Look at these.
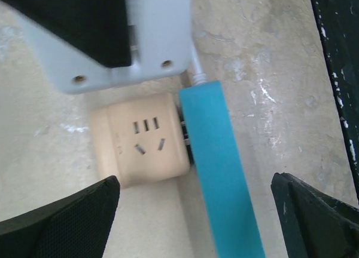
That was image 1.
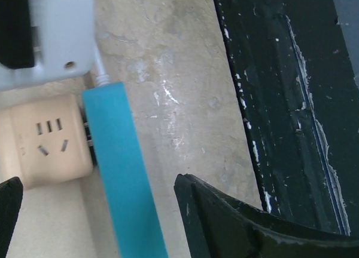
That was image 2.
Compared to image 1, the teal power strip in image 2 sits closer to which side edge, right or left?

left

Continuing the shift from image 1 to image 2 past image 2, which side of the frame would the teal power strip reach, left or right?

left

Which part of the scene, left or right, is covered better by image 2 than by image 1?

right

